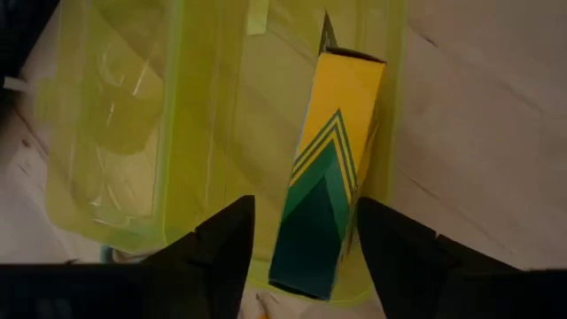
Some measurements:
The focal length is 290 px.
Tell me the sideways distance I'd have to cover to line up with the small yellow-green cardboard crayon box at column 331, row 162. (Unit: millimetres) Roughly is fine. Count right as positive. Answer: 5
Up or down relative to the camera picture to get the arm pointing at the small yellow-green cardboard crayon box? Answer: up
